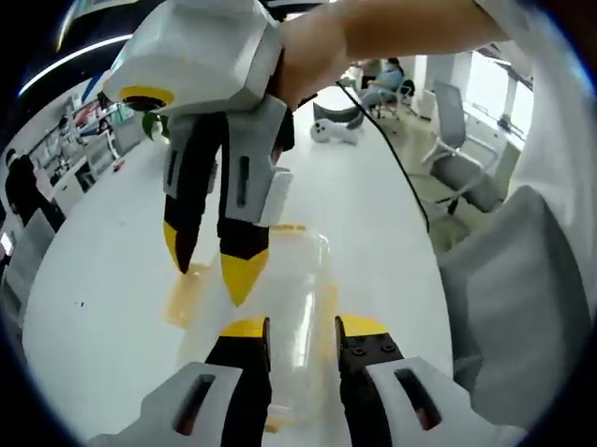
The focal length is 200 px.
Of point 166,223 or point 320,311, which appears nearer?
point 166,223

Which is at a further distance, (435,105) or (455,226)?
(435,105)

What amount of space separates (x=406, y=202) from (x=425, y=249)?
106 mm

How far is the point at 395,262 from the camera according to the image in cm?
23.9

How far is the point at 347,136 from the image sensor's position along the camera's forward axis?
1.608ft

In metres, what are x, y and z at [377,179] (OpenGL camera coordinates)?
(0.158, 0.089, -0.373)

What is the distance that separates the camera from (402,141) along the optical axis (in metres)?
2.29

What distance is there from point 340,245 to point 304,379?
0.581 ft

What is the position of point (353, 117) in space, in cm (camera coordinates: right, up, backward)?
(17.3, 33.4, -54.8)

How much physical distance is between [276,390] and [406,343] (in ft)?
0.47

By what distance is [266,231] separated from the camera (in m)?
0.11

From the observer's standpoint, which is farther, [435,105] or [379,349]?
[435,105]

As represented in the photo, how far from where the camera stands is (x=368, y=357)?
0.206ft

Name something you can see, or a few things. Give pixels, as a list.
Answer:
- yellow latch (182, 291)
- white table (101, 280)
- clear container (284, 308)

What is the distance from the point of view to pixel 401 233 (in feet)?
0.90

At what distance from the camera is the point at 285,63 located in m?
0.08

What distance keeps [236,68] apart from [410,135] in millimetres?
3282

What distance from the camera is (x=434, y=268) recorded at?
22.6 cm
